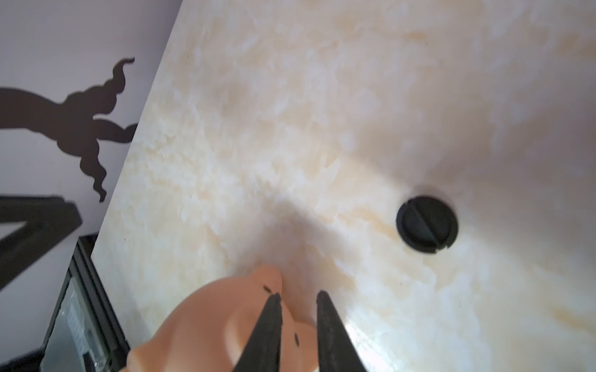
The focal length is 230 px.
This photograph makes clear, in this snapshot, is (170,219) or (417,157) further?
(170,219)

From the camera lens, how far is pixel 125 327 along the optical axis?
1.100 ft

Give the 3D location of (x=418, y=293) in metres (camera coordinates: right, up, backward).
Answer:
(0.082, -0.068, -0.156)

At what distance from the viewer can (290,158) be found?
20.9 centimetres

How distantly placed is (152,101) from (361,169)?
0.319m

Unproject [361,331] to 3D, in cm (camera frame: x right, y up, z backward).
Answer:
(4.7, -10.2, -17.4)

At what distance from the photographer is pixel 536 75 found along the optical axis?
0.130 meters

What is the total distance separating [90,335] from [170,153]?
0.324 meters

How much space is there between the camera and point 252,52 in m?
0.238

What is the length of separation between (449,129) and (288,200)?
5.26 inches

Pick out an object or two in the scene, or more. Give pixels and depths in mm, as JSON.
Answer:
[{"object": "peach pig", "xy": [210, 326], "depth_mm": 134}, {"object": "loose black plug", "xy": [426, 225], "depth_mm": 150}]

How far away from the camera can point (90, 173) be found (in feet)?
1.266

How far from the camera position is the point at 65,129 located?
1.091ft

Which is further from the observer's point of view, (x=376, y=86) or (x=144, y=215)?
(x=144, y=215)

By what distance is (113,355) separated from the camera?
329mm

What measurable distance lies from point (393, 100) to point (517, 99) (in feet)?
0.230

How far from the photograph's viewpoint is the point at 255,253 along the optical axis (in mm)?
225

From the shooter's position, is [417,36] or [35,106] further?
[35,106]
